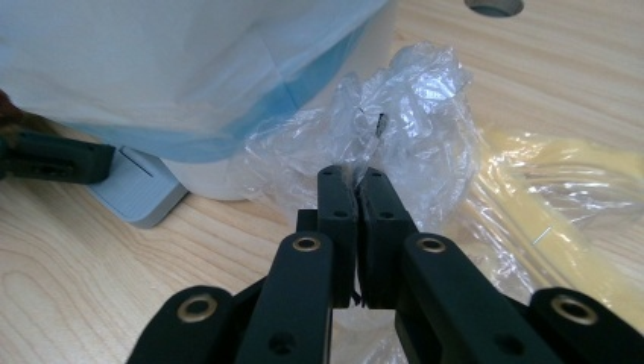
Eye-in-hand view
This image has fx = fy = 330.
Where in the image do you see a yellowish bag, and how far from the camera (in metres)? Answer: column 561, row 182, 0.172 metres
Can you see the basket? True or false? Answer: False.
